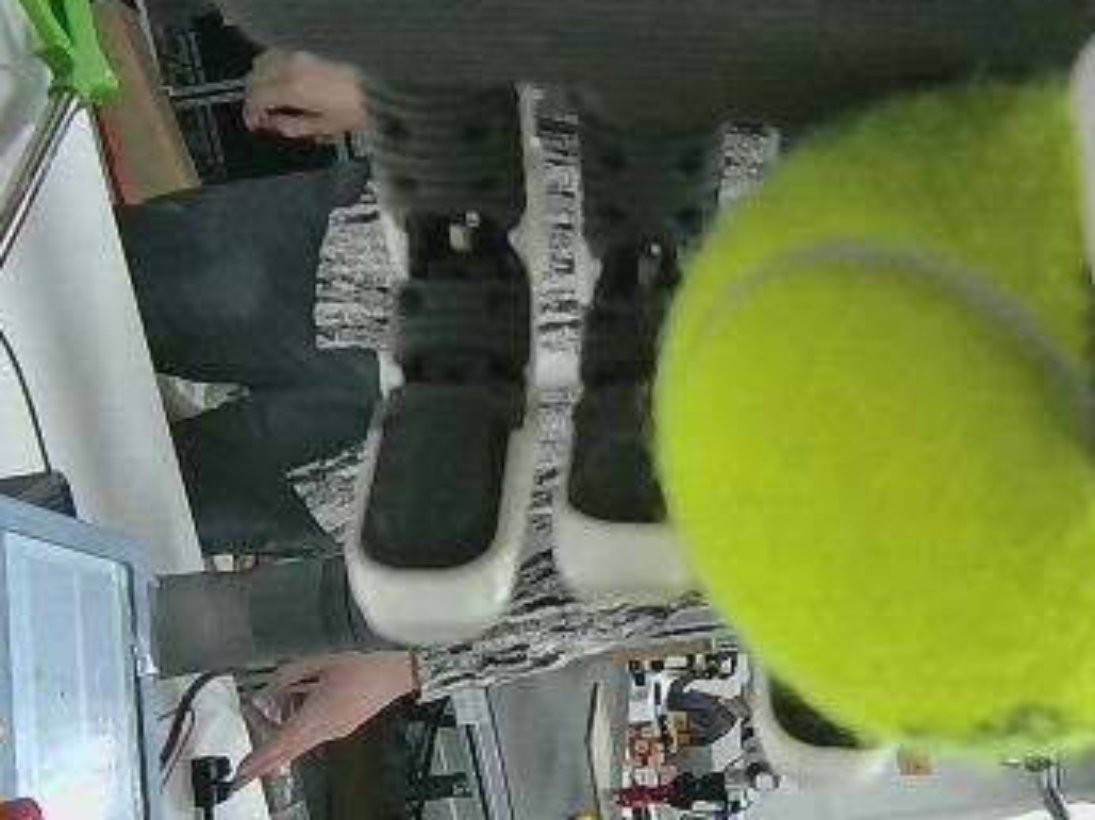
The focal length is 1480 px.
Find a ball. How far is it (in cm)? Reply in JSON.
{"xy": [876, 378], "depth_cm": 10.4}
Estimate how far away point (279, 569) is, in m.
0.992
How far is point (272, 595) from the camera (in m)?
0.968
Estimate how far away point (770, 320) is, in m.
0.108
